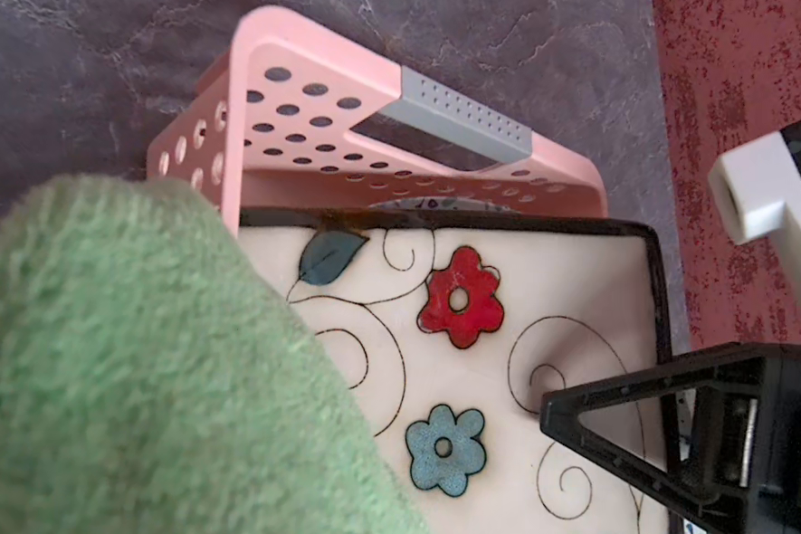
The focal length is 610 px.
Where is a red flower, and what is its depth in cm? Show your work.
Position in the image: (462, 310)
Edge pixels: (433, 332), (495, 270)
Size in pixels = √((495 − 433)² + (332 − 270)²) = 88 px
Physical size ≈ 3.8 cm
Distance = focal length × physical size ÷ size in pixels = 610 × 3.8 ÷ 88 = 26.3 cm
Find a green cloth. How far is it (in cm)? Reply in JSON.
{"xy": [130, 522], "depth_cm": 5.6}
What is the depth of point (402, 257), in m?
0.255
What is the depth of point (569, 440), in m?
0.244
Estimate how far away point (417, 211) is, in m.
0.259
